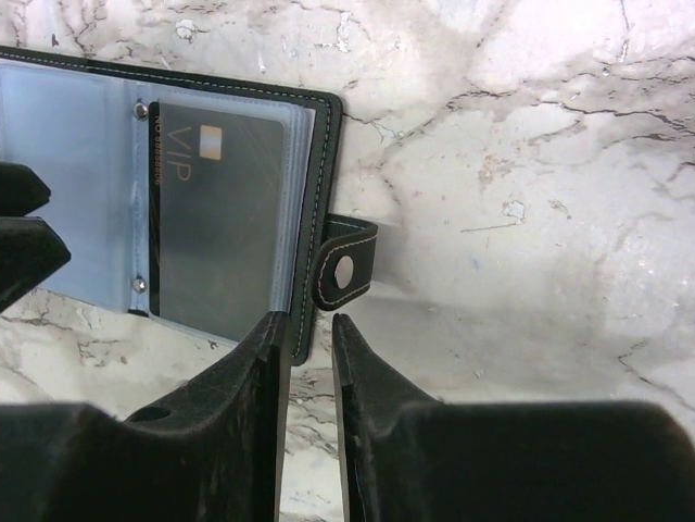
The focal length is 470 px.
The physical length of the dark VIP card comes to roughly 3 inches.
The picture puts the dark VIP card at a depth of 6 inches.
The card holder sits 7 inches from the camera.
